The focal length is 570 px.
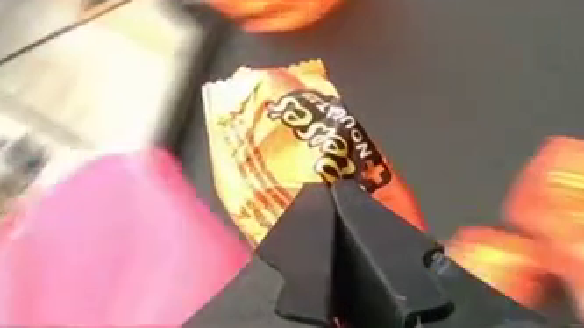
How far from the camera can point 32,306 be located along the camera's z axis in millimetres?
329

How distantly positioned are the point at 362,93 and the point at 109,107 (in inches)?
95.58

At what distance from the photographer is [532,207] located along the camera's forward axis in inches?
10.84

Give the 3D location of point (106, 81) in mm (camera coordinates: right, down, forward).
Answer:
(-933, -415, 2810)

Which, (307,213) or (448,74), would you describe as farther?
(448,74)

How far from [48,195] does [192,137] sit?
0.173 metres

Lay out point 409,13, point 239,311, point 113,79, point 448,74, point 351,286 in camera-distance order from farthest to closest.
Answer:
point 113,79 → point 409,13 → point 448,74 → point 351,286 → point 239,311

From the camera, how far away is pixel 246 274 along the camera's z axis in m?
0.070

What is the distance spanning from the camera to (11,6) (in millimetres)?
3833

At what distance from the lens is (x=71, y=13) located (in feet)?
11.524

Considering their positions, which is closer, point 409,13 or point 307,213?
point 307,213

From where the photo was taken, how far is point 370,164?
0.125 meters

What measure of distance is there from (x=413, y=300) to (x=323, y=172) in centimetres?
5.8

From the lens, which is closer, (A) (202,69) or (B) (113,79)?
(A) (202,69)

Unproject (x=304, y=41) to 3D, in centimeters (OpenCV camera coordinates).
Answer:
(1.0, -10.2, 46.6)

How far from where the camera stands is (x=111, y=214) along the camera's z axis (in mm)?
334

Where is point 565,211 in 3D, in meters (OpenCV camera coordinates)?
(0.114, 0.019, 0.240)

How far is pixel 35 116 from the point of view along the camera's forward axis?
9.959 ft

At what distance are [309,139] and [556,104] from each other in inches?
8.67

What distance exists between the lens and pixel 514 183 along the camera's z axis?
288mm

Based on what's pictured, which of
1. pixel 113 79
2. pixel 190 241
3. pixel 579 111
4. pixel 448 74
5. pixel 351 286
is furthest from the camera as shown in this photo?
pixel 113 79

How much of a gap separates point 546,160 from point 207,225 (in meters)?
0.170

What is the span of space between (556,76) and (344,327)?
0.263 metres
